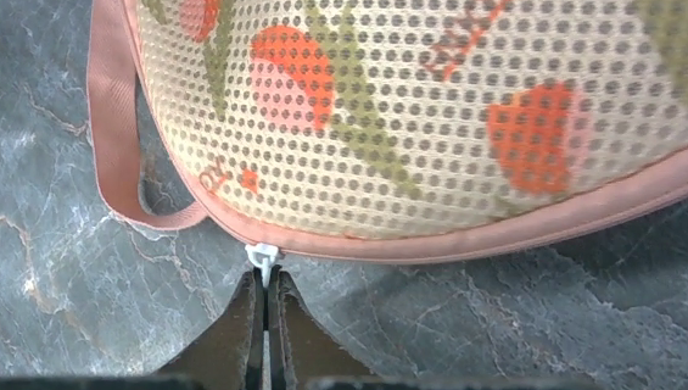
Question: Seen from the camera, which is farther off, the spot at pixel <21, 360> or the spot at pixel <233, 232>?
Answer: the spot at pixel <21, 360>

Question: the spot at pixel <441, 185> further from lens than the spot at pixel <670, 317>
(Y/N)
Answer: N

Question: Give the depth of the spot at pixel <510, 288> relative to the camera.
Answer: roughly 15.5 centimeters

